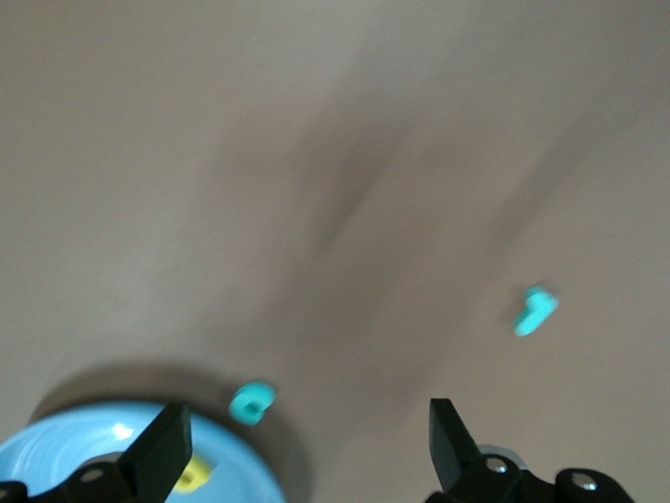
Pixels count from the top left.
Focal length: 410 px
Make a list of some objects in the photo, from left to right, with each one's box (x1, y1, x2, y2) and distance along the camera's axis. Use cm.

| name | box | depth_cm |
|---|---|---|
| blue plate | [0, 401, 285, 503] | 26.0 |
| turquoise plastic piece | [229, 381, 276, 425] | 25.5 |
| turquoise plastic piece | [514, 286, 559, 336] | 22.6 |

